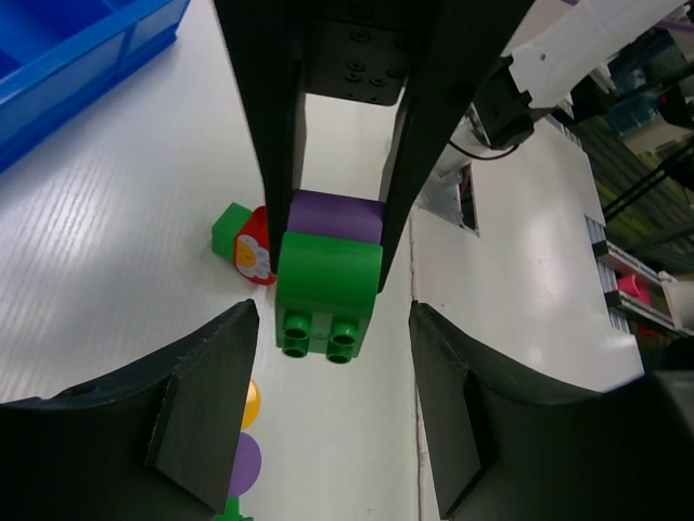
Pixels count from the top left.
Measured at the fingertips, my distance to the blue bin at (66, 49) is 22.6 cm.
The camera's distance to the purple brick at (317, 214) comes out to 14.3 cm.
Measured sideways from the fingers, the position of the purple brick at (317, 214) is 0.4 cm left.
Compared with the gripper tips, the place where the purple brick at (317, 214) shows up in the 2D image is higher.
